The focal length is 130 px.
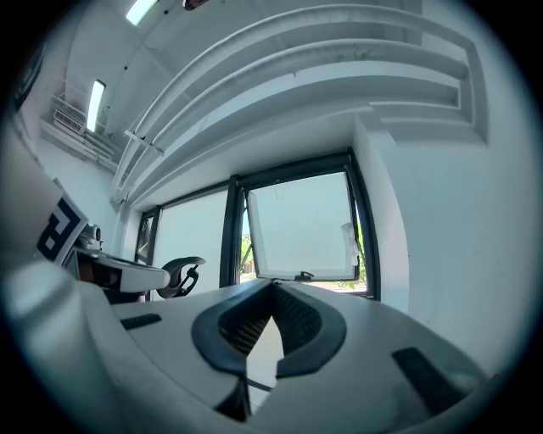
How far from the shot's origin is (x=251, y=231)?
41.89 inches

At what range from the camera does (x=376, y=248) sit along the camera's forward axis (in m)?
0.51

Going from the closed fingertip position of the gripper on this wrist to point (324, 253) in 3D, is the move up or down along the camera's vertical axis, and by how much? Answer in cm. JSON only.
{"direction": "down", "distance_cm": 23.6}

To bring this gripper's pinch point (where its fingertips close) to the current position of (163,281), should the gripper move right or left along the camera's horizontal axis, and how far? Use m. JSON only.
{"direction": "left", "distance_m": 0.126}

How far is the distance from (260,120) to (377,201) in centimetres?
78.0

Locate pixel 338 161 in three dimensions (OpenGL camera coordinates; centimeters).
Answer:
(41.9, 33.6, -72.1)

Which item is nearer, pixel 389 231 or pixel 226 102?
pixel 389 231

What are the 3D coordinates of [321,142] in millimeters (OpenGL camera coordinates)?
(307, 446, -704)

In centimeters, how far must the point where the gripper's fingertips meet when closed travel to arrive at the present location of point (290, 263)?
95.0

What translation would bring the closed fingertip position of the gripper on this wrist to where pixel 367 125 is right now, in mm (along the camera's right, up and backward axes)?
(444, 461, -321)

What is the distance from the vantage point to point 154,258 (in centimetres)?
167.3

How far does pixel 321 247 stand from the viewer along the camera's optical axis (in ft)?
2.91

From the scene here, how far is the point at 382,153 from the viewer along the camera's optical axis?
1.241 feet

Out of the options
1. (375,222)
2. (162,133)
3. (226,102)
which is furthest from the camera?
(162,133)

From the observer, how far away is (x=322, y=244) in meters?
0.88

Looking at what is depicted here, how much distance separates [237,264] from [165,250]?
1.44 m

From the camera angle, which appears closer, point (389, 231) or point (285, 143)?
point (389, 231)

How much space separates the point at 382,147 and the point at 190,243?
1.72 meters

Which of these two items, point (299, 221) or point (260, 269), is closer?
point (299, 221)

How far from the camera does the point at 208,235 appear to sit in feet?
3.82

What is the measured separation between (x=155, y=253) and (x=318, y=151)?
8.739 ft

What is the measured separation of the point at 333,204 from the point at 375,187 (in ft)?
1.22

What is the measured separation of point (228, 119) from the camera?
699mm

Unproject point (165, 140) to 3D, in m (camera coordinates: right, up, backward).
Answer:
(-0.901, 0.631, -0.806)

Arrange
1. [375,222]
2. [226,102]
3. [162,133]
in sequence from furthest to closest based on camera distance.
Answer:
[162,133] > [226,102] > [375,222]

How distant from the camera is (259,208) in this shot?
106.5 centimetres

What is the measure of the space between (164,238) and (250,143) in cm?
188.6
